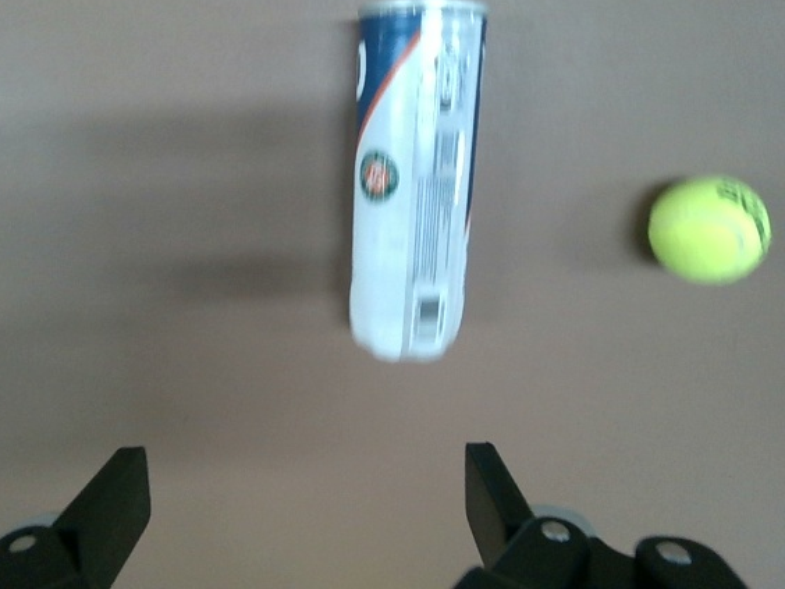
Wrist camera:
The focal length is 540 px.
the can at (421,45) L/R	right
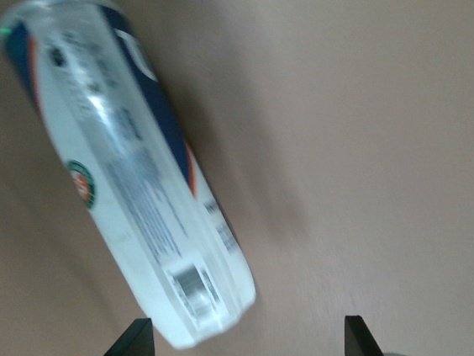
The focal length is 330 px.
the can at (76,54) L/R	left
